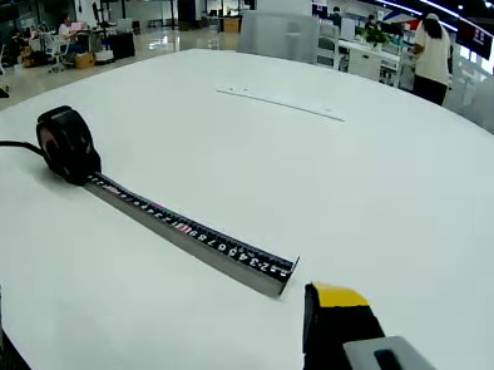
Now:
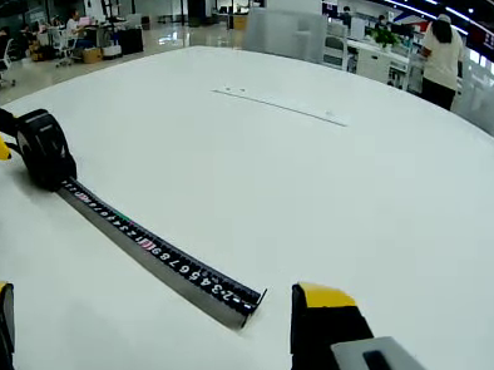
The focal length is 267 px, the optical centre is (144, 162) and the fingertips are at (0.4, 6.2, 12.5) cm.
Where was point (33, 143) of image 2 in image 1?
[59, 139]
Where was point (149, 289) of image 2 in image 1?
[187, 268]
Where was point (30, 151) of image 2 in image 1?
[56, 146]
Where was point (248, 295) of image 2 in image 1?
[283, 264]
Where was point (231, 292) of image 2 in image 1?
[267, 263]
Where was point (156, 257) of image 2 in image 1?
[194, 239]
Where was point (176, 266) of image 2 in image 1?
[214, 245]
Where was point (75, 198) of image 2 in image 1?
[104, 191]
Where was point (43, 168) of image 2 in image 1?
[68, 164]
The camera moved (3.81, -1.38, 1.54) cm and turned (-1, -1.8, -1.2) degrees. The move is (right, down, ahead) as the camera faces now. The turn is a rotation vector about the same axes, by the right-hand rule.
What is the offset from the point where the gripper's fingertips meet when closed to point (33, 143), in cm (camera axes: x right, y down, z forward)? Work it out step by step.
Same point in image 1: (59, 139)
Lens distortion: too large to triangulate
Depth by eye ≈ 28.3 cm
Right of the camera ≈ -12.6 cm
Down from the camera ≈ -2.1 cm
From the fingertips = (right, down, depth) - fingertips = (-12.6, -2.1, 28.3) - (0.4, 6.2, 12.5) = (-13.0, -8.3, 15.8) cm
Would the fingertips close on that exact spot? no
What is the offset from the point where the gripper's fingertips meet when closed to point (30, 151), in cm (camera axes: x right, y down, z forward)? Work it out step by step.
Same point in image 1: (56, 146)
Lens distortion: too large to triangulate
Depth by eye ≈ 29.1 cm
Right of the camera ≈ -13.3 cm
Down from the camera ≈ -1.3 cm
From the fingertips = (right, down, depth) - fingertips = (-13.3, -1.3, 29.1) - (0.4, 6.2, 12.5) = (-13.7, -7.5, 16.6) cm
Would the fingertips close on that exact spot? no
